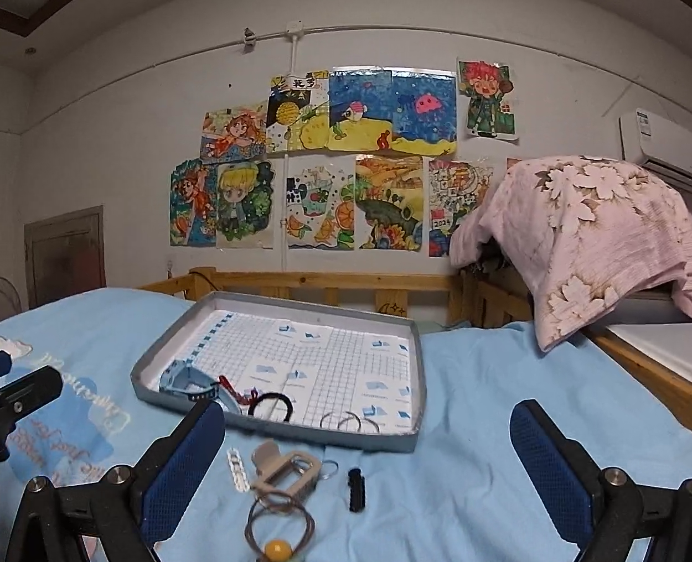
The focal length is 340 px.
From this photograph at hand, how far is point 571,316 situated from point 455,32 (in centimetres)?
133.2

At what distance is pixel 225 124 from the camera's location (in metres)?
1.27

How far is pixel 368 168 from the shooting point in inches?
48.85

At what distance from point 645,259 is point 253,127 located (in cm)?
136.7

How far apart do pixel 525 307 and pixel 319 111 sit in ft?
3.40

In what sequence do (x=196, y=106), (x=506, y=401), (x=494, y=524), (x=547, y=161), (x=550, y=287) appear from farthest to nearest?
(x=196, y=106)
(x=547, y=161)
(x=550, y=287)
(x=506, y=401)
(x=494, y=524)

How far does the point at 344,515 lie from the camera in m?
0.21

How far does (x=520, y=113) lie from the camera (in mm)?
1136

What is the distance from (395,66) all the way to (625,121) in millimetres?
1063

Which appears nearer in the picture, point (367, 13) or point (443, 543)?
point (443, 543)

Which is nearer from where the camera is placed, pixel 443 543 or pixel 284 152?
pixel 443 543

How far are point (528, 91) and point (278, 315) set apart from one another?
4.418 feet

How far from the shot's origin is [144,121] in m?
1.31

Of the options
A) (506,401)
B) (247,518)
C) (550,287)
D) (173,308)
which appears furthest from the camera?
(173,308)

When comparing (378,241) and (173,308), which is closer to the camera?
(173,308)

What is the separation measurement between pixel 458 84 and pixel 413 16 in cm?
39.7

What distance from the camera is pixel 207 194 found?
1.32 meters

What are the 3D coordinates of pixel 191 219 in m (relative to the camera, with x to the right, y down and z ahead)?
(-0.667, -0.270, 1.346)

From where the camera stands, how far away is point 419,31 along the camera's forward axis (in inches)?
44.67

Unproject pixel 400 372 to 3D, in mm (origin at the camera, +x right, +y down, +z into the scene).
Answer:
(74, 125, 449)

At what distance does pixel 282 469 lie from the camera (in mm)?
261

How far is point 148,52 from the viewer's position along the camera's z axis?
4.119 ft

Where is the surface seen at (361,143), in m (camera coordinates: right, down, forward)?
(0.055, -0.528, 1.229)
